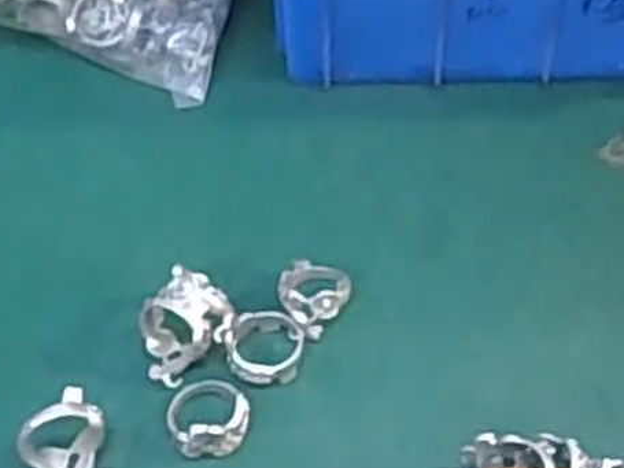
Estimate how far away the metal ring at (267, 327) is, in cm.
34.3
